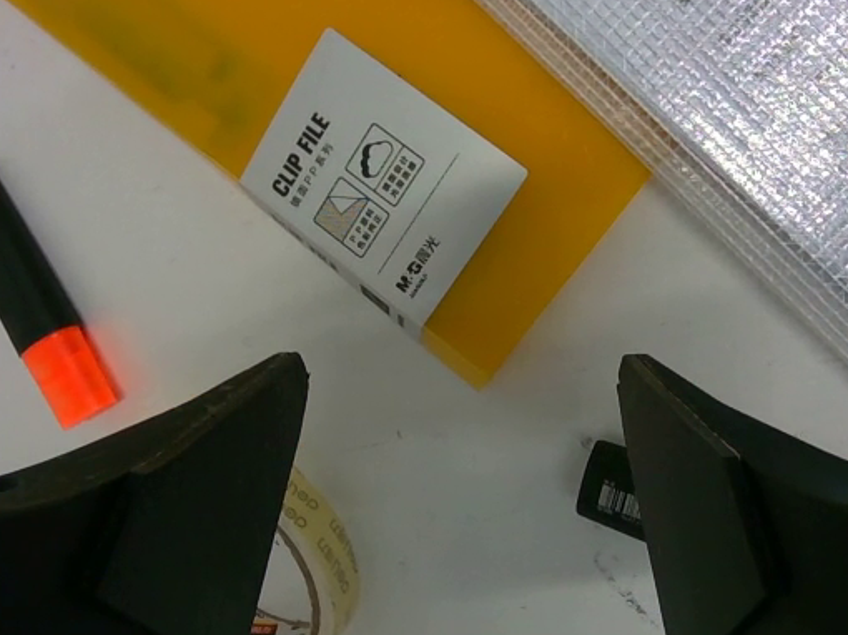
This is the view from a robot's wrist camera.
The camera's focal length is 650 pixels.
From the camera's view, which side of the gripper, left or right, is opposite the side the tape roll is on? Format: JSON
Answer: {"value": "right"}
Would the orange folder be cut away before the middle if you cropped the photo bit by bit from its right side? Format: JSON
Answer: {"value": "no"}
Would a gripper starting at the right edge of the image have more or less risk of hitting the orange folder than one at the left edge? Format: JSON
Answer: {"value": "less"}
